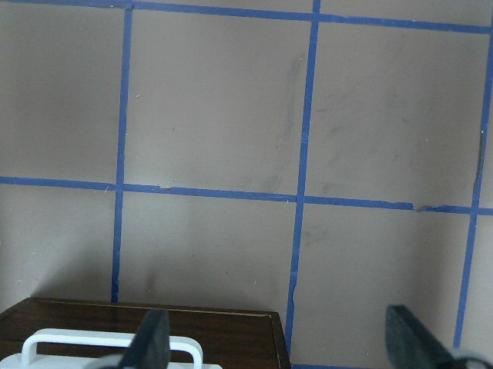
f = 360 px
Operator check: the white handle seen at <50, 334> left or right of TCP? left
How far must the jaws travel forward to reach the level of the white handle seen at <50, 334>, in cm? around 16.6 cm
